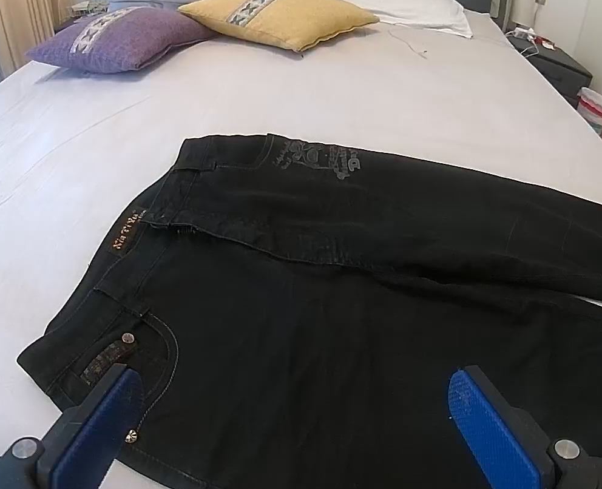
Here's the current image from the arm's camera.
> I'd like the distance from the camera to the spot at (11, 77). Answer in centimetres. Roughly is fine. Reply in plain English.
In camera coordinates, the spot at (11, 77) has a depth of 95cm.
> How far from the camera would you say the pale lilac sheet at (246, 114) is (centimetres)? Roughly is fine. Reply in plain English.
The camera is separated from the pale lilac sheet at (246, 114) by 63cm.
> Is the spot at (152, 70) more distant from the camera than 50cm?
yep
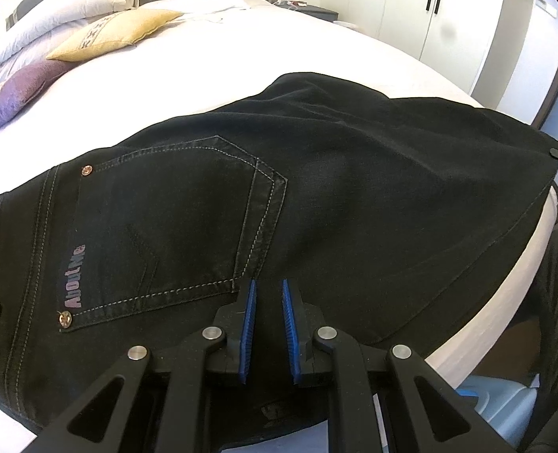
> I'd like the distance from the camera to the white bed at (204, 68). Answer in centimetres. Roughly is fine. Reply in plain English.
In camera coordinates, the white bed at (204, 68) has a depth of 39cm.
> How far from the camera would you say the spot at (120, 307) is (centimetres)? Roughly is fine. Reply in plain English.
The camera is separated from the spot at (120, 307) by 12cm.
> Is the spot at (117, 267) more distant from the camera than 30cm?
nope
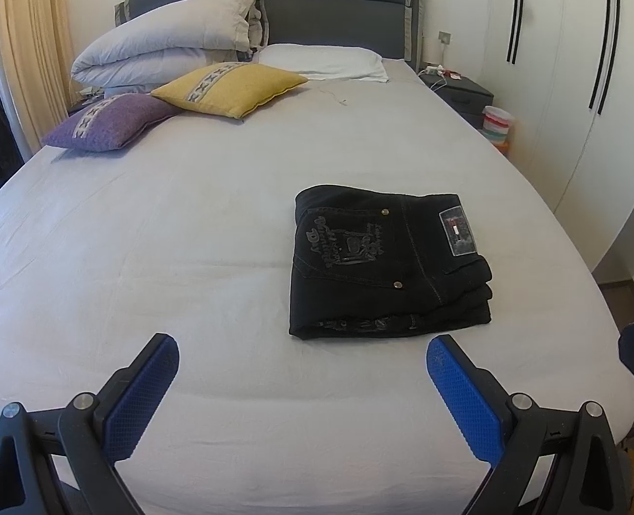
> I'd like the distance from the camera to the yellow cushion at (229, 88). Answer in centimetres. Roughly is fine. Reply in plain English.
In camera coordinates, the yellow cushion at (229, 88) has a depth of 80cm.
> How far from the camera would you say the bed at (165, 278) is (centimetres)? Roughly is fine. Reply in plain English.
The camera is separated from the bed at (165, 278) by 40cm.
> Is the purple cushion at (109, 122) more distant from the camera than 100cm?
nope
